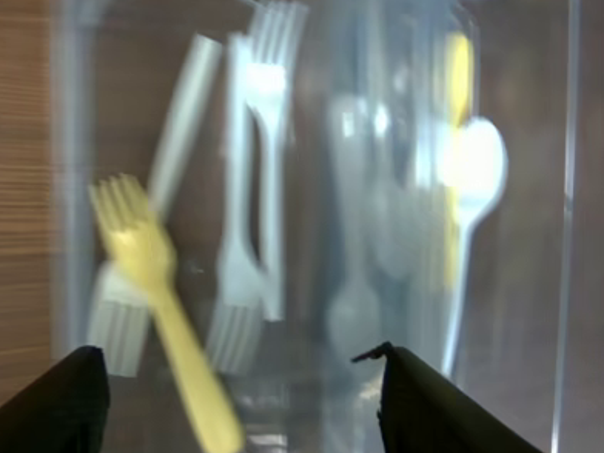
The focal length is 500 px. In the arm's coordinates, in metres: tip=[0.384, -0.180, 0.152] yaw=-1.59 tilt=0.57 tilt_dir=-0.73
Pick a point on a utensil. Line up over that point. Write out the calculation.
Utensil: at (131, 230)
Spot straight below the gripper: (116, 251)
Error right in the picture ≈ 0.008 m
Error up in the picture ≈ 0.010 m
Picture right, in the arm's axes = (cos(yaw), sin(yaw)) = (cos(-1.59), sin(-1.59)) = (-0.019, -1.000)
Picture up, in the arm's axes = (-sin(yaw), cos(yaw)) = (1.000, -0.019)
Move = error right × picture right + error up × picture up = 0.008 × (-0.019, -1.000) + 0.010 × (1.000, -0.019) = (0.010, -0.008) m
Goal = tip + move = (0.384, -0.180) + (0.010, -0.008) = (0.394, -0.188) m
Distance to move = √(0.010² + (-0.008)²) = 0.013 m
Already lined up (within 0.02 m)? 0.013 < 0.02, so yes
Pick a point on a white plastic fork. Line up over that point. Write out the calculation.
White plastic fork: at (279, 22)
Spot straight below the gripper: (116, 251)
Error right in the picture ≈ 0.086 m
Error up in the picture ≈ 0.122 m
Picture right, in the arm's axes = (cos(yaw), sin(yaw)) = (cos(-1.59), sin(-1.59)) = (-0.019, -1.000)
Picture up, in the arm's axes = (-sin(yaw), cos(yaw)) = (1.000, -0.019)
Move = error right × picture right + error up × picture up = 0.086 × (-0.019, -1.000) + 0.122 × (1.000, -0.019) = (0.120, -0.088) m
Goal = tip + move = (0.384, -0.180) + (0.120, -0.088) = (0.504, -0.268) m
Distance to move = √(0.120² + (-0.088)²) = 0.149 m
Already lined up (within 0.02 m)? 0.149 ≥ 0.02, so no
